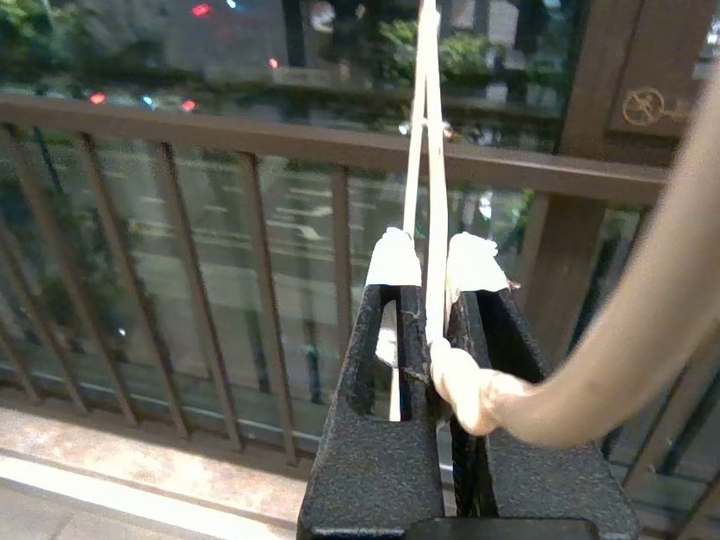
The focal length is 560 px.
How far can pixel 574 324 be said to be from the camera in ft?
2.69

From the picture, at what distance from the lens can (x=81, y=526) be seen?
1423mm

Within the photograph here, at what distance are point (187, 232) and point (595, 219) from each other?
0.63m

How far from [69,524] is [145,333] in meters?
0.67

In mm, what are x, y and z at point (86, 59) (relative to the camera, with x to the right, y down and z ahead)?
(-399, -307, 832)

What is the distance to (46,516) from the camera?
4.755ft

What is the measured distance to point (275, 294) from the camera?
964 millimetres

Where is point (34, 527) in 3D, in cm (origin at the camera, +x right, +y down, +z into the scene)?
(-81.3, 64.5, 142.4)

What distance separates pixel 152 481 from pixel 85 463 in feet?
0.63

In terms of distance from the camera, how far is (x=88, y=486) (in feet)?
4.73

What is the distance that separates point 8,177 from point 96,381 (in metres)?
0.54

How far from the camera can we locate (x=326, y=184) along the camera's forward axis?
79.9 cm

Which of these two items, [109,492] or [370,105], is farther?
[109,492]

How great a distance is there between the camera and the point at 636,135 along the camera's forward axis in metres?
0.67

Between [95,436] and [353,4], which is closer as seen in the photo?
[353,4]

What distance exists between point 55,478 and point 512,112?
1446 mm

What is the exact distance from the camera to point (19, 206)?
3.378ft

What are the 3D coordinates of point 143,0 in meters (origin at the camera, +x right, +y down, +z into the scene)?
(-0.289, -0.360, 0.757)

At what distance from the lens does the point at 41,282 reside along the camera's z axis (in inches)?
45.34

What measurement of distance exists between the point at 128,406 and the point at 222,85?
2.786ft

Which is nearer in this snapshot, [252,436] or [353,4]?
[353,4]
